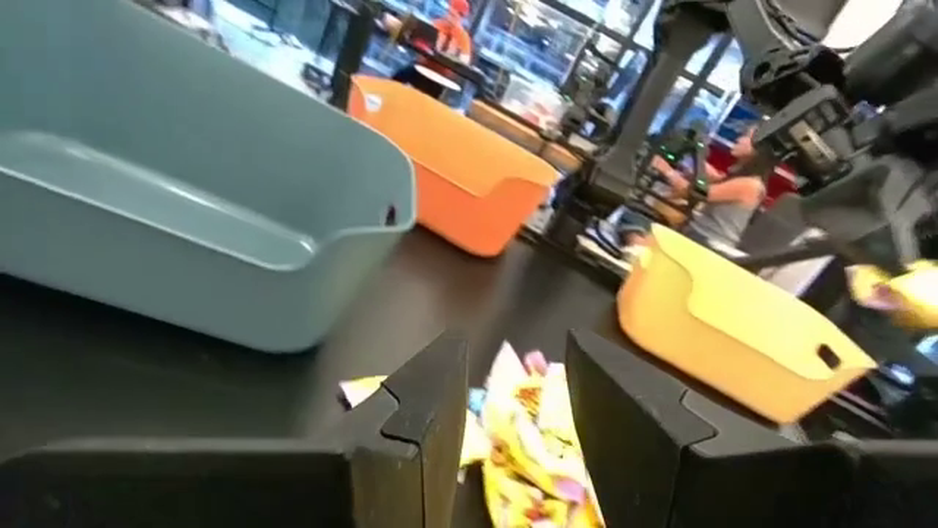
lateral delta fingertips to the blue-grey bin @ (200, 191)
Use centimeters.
Left by 24.1 centimeters
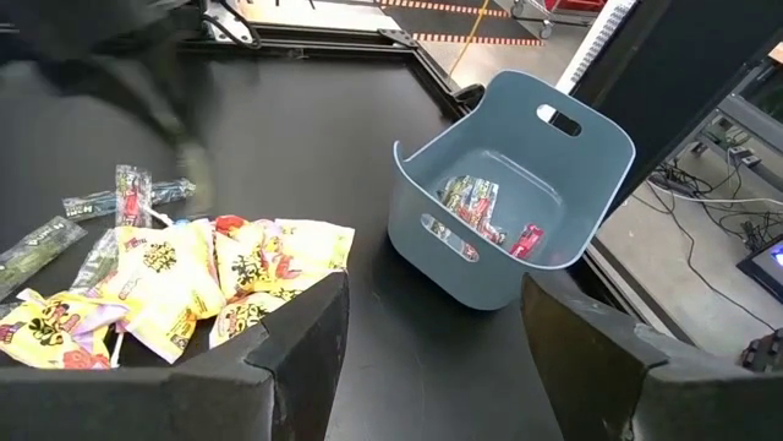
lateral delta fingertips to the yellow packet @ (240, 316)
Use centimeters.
Left by 12.5 centimeters
